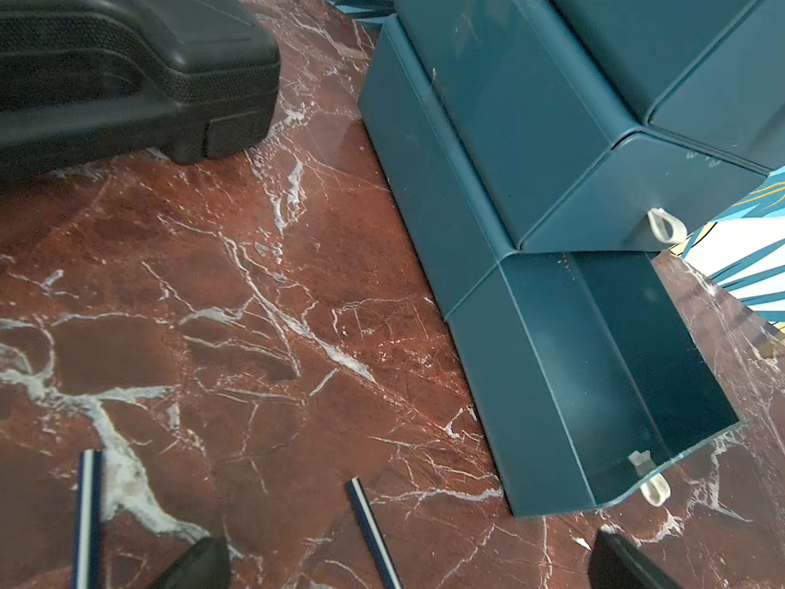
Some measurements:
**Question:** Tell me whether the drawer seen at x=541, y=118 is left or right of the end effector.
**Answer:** right

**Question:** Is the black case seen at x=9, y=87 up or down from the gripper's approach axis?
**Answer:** up

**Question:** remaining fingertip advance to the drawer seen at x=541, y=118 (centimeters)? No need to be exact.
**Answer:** 14

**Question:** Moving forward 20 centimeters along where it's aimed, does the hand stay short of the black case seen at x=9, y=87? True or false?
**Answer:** False

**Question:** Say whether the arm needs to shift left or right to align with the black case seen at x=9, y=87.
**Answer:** left

